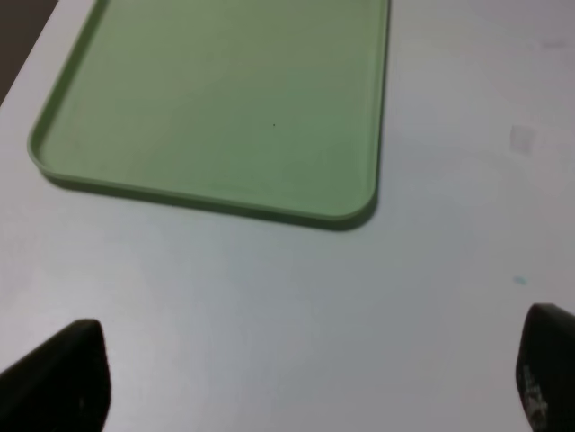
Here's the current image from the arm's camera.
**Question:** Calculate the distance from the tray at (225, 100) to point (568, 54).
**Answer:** 32.6 centimeters

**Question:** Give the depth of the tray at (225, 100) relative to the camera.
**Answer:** 45.9 centimeters

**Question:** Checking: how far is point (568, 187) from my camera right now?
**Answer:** 43.5 centimeters

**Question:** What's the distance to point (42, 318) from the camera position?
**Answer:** 35.4 centimeters

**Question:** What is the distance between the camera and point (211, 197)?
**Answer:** 40.3 centimeters

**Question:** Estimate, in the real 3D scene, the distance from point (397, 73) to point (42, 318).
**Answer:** 34.9 centimeters

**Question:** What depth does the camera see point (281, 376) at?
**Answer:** 34.3 centimeters

